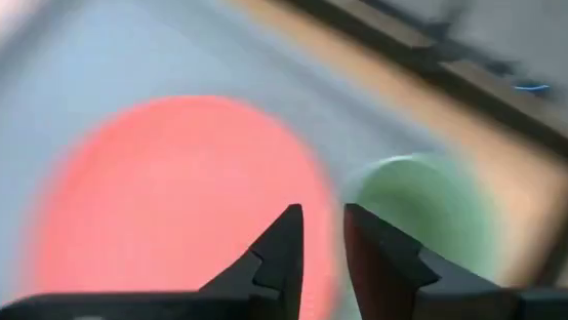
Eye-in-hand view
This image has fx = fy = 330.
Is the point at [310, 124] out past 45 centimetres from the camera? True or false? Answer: false
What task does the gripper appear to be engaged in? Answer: The gripper appears to be positioned to grasp or place the green, round-rimmed object.
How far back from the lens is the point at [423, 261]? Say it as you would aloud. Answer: seven centimetres
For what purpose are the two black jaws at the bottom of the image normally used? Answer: Gripping and holding objects
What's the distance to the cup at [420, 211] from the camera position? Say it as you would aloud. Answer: twenty-six centimetres
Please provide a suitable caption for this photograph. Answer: A blurred wrist-camera view shows black gripper jaws above a red disc-like object and a green round object on a grey surface.
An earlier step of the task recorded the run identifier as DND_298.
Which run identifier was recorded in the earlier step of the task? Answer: DND_298
